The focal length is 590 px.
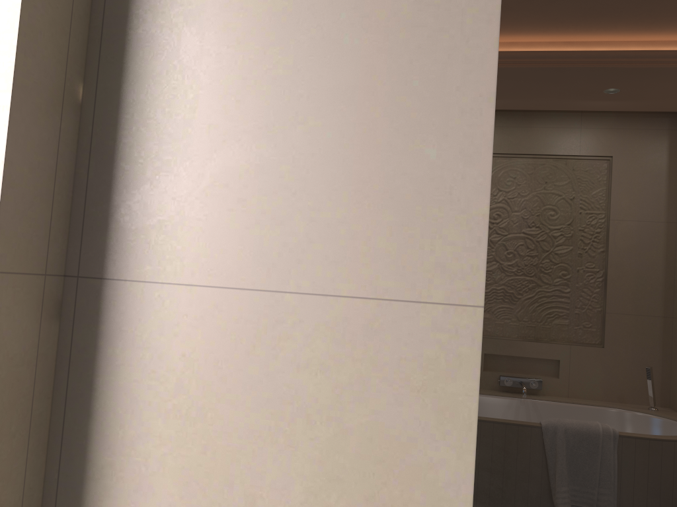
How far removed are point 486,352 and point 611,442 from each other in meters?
1.26

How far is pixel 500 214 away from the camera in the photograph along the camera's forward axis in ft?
13.8

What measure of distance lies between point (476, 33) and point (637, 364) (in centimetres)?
394

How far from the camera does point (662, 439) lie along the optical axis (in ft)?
9.63

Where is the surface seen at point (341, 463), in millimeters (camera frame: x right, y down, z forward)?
(3, 219, 612)

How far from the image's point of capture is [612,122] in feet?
13.4

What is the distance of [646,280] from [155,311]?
403 centimetres

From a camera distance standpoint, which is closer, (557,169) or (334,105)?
(334,105)

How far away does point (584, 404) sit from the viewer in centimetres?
385

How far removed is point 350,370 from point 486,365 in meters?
3.75

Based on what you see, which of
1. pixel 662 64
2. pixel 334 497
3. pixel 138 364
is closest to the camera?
pixel 334 497

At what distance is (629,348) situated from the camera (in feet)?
13.0

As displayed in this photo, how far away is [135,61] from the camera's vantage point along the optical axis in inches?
27.2

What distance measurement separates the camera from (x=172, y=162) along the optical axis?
0.67m

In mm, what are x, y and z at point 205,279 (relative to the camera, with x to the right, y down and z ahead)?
(-148, 29, 655)

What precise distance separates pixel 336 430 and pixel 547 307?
3782 mm

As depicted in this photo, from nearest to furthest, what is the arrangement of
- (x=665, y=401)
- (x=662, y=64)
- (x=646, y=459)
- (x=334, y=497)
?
(x=334, y=497), (x=646, y=459), (x=662, y=64), (x=665, y=401)

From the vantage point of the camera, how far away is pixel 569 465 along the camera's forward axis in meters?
2.96

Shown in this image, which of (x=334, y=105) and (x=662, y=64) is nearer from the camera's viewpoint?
(x=334, y=105)

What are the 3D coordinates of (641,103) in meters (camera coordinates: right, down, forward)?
(1.95, -0.97, 3.77)

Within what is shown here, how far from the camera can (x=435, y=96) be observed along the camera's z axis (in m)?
0.62

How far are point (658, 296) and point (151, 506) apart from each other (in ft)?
13.3

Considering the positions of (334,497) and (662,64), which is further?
(662,64)
